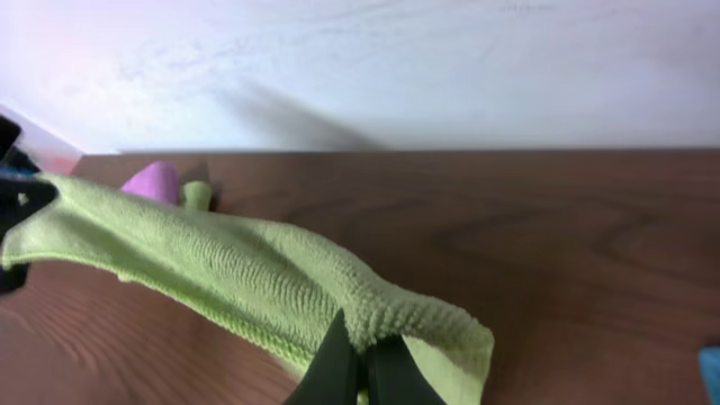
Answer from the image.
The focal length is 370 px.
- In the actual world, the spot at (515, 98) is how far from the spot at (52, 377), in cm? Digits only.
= 69
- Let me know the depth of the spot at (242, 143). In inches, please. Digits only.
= 24
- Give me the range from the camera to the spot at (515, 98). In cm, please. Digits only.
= 34
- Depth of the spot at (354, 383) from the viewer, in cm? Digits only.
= 6
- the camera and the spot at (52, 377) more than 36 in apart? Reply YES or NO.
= NO
